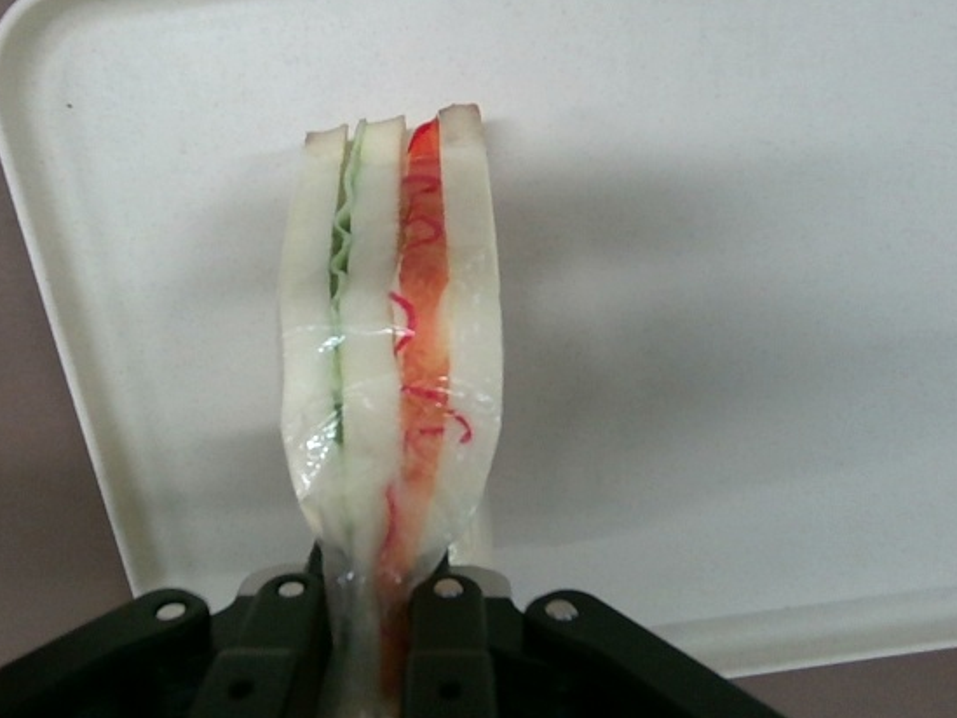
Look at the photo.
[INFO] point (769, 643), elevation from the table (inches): 0.0
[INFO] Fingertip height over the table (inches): 2.9
